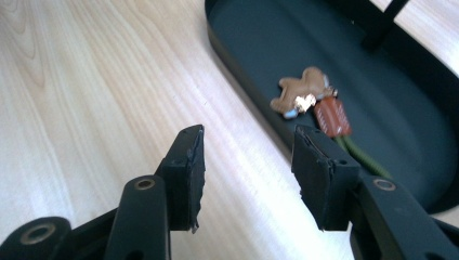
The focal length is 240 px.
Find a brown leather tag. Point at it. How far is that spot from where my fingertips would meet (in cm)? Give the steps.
Where the fingertips would meet: at (247, 143), depth ≈ 11.2 cm
Brown leather tag: at (329, 109), depth ≈ 20.8 cm
Ahead = object depth − fingertip depth = 20.8 − 11.2 = 9.6 cm
Right of the fingertips ≈ 8.0 cm
Down from the fingertips ≈ -2.4 cm
Total distance = √(ahead² + right² + down²) = √(9.6² + 8.0² + (-2.4)²) = 12.7 cm
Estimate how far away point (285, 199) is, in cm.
19.2
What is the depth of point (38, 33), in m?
0.256
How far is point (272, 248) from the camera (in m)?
0.180
